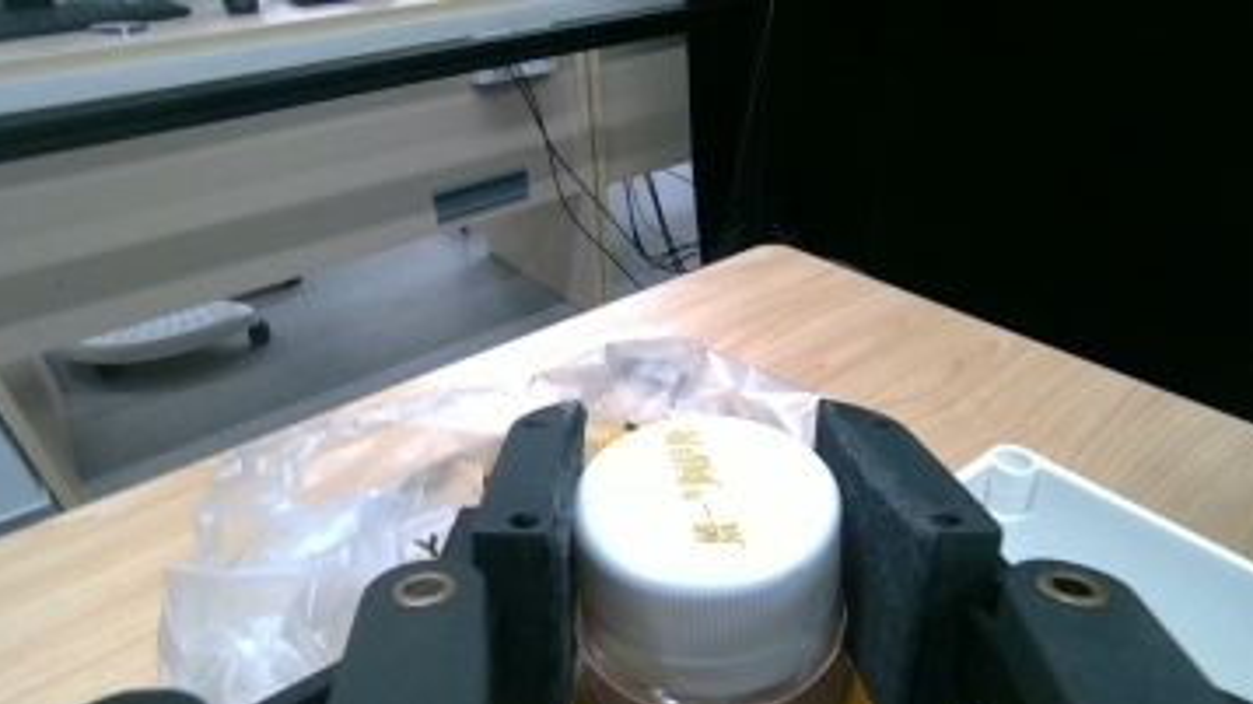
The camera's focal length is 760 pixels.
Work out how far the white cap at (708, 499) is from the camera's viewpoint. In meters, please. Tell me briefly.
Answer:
The white cap at (708, 499) appears at a camera distance of 0.087 m.
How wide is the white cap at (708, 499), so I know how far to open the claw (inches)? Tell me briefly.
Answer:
From the image, the width of the white cap at (708, 499) is estimated at 1.1 in.
